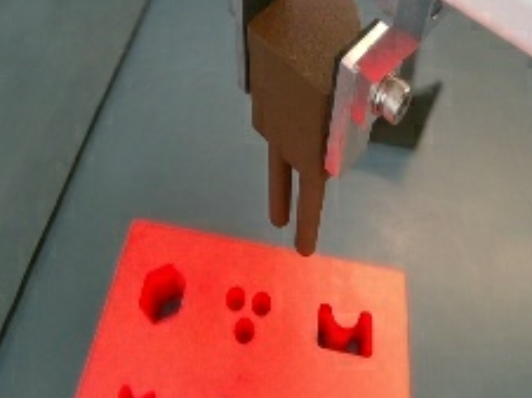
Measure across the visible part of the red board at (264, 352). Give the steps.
Physical span ≈ 22.9 cm
Edges: (92, 352), (406, 352)
Span in the image = 406 - 92 = 314 px
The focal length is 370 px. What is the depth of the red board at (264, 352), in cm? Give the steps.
Distance from the camera = focal length × physical span / span in the image = 370 × 22.9 / 314 = 27.0 cm
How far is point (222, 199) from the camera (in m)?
0.383
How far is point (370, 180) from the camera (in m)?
0.398
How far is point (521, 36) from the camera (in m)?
0.062
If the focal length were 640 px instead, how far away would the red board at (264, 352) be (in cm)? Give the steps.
Distance from the camera = focal length × physical span / span in the image = 640 × 22.9 / 314 = 46.7 cm
